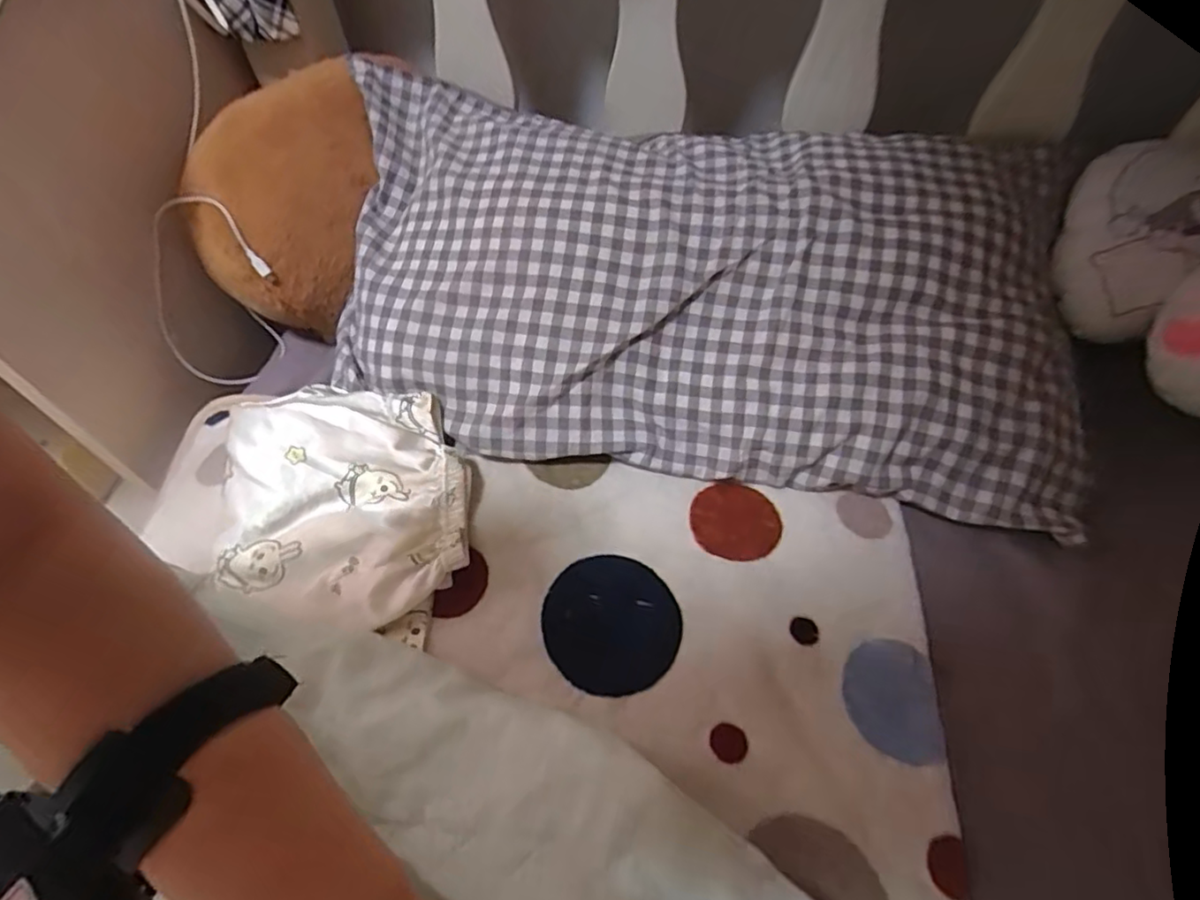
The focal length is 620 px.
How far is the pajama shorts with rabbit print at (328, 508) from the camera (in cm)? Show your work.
Endpoints: (225, 508), (470, 508)
True size ≈ 20.5 cm
Size in the image = 470 - 225 = 245 px
Depth = focal length × true size / size in the image = 620 × 20.5 / 245 = 51.9 cm
